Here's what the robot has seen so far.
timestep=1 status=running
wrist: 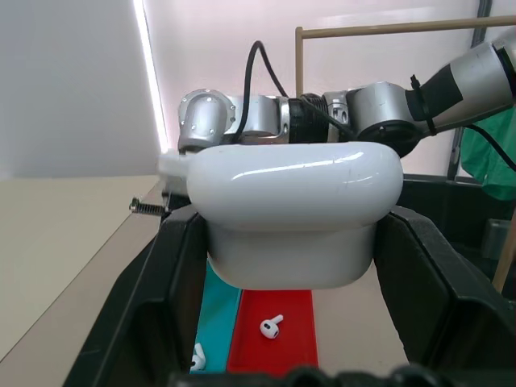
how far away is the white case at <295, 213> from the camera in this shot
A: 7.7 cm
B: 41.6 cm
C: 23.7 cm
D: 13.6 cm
A
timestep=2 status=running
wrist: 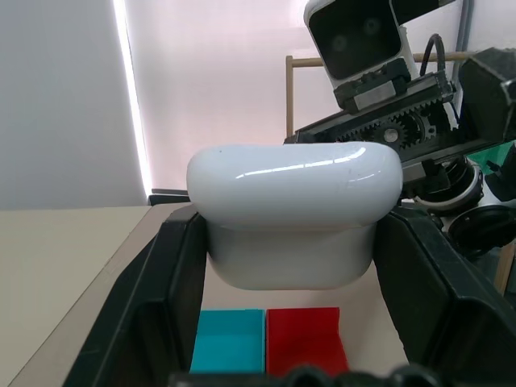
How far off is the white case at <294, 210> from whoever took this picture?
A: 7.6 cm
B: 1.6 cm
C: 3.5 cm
A
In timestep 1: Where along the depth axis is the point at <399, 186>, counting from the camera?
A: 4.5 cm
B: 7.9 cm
B
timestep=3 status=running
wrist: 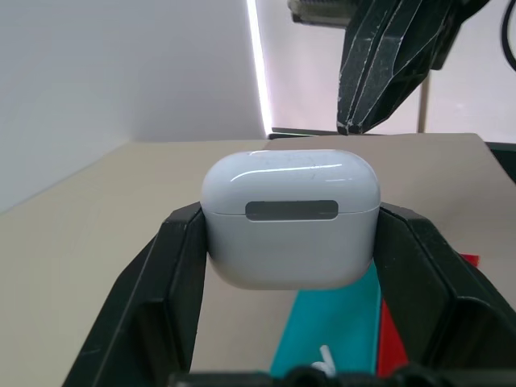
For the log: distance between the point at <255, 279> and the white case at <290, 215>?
2.3 cm.
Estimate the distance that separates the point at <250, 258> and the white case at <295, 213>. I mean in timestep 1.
2.4 cm.
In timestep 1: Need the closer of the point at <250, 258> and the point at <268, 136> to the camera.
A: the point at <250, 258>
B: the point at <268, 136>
A
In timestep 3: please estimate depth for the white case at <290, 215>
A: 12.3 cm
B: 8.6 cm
B
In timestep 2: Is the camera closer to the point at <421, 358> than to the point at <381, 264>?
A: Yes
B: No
A
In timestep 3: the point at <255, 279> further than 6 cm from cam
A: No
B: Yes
B
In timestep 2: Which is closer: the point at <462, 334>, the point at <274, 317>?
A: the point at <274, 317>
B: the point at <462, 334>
B
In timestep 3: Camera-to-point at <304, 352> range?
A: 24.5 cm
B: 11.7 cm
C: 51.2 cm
A
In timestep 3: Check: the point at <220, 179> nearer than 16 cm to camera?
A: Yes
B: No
A
